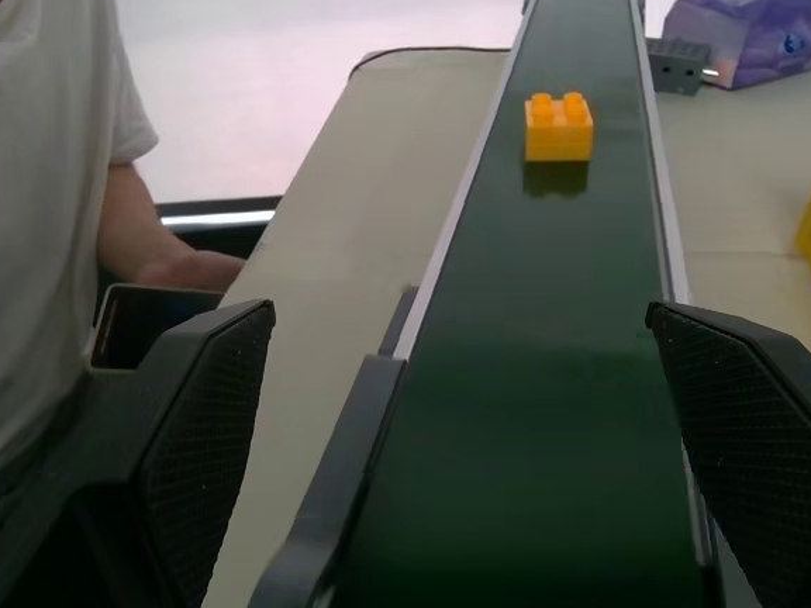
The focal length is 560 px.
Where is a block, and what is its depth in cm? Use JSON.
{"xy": [559, 123], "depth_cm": 26.3}
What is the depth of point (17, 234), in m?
0.462
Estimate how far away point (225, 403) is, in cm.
7.9
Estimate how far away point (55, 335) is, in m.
0.519
